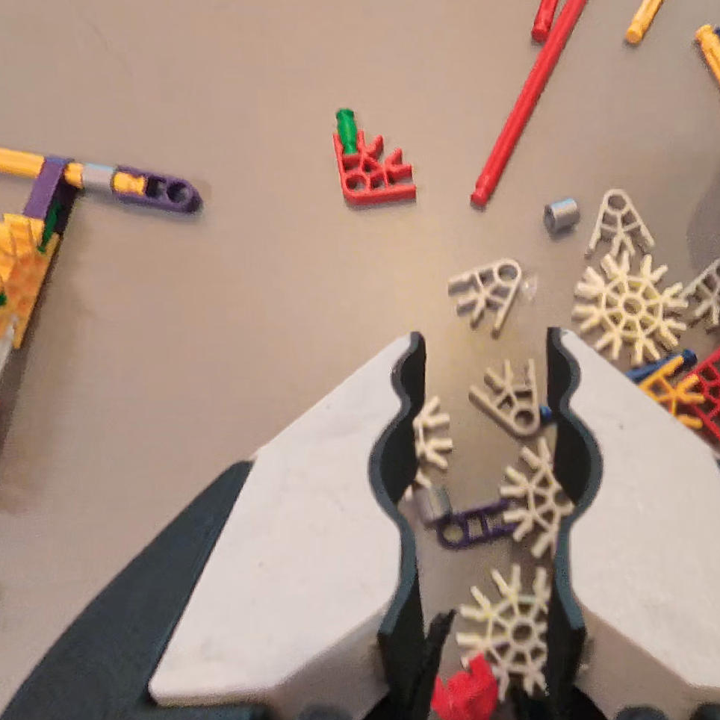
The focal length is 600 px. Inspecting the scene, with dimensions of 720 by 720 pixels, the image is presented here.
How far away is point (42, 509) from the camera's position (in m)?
0.20

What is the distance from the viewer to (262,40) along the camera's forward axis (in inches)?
8.93

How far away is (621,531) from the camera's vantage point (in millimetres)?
73

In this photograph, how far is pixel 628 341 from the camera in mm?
184

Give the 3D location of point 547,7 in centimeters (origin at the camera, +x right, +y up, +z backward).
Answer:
(6.9, 12.5, -21.3)

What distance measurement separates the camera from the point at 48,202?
20.8 centimetres

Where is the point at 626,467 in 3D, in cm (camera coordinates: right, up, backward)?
(4.1, -1.6, -8.4)

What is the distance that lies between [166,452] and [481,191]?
127mm

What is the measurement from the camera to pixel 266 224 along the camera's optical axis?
0.21 m

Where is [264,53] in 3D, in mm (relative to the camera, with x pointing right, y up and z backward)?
(-28, 104, -226)

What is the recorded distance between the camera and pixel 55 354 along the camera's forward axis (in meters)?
0.21

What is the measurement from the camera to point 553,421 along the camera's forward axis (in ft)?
0.59

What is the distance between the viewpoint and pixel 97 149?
0.730ft
